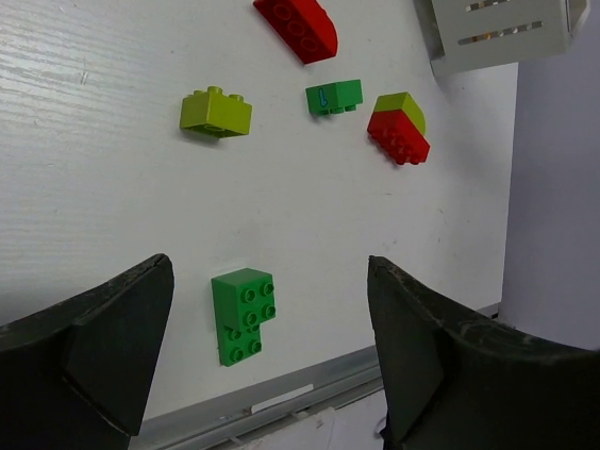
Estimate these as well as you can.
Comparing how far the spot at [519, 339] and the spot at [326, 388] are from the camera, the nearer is the spot at [519, 339].
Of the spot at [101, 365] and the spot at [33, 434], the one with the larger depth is the spot at [101, 365].
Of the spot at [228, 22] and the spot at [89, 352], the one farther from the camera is the spot at [228, 22].
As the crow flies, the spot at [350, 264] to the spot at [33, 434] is 34.1 cm.
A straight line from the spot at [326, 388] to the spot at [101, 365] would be 32.7 cm long.
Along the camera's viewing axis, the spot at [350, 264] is 39.7 cm out.
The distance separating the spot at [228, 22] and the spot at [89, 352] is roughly 25.3 cm.
